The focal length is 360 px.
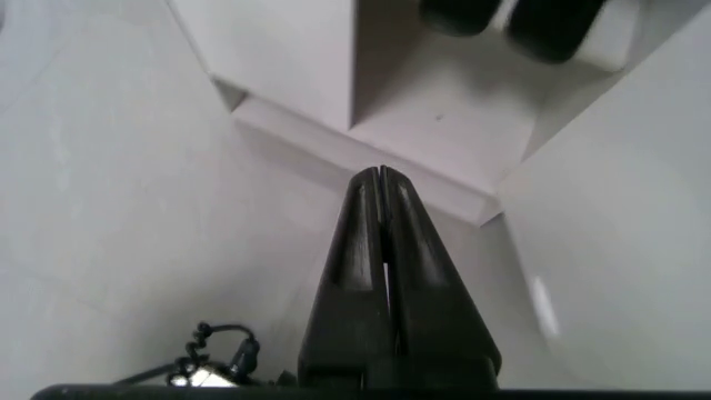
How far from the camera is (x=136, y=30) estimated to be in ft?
2.848

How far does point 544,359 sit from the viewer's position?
2.047ft

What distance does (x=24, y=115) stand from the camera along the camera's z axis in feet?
2.637

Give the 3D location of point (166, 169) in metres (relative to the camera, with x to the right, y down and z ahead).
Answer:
(-0.389, -0.056, 0.750)

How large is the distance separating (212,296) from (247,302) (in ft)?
0.225

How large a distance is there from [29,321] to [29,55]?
62.3 cm

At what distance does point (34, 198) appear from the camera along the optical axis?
2.462 ft

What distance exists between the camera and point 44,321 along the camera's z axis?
0.681m

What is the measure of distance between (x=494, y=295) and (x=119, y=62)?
96.4 cm

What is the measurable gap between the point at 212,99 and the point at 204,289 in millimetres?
410

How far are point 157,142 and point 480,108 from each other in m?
0.657

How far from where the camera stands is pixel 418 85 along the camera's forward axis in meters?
0.645

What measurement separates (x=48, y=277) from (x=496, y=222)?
884 millimetres

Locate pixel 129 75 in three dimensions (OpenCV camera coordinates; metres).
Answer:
(-0.516, -0.280, 0.828)

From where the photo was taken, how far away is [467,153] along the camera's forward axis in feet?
1.960

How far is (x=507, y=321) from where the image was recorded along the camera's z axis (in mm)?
644

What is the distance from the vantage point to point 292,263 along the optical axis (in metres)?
0.693

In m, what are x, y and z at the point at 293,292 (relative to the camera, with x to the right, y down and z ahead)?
(-0.111, 0.181, 0.679)
